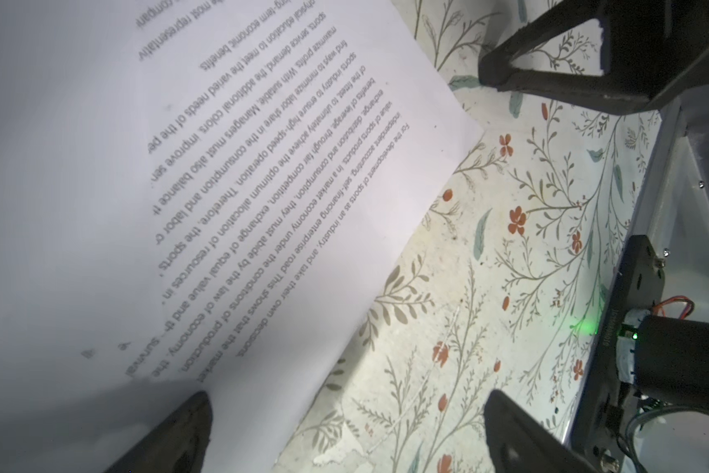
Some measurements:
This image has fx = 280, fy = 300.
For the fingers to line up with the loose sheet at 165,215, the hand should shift 0.059 m left.
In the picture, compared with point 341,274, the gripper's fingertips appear lower.
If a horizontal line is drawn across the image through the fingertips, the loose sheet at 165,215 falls above it.
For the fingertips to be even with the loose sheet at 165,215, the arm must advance 0.026 m.
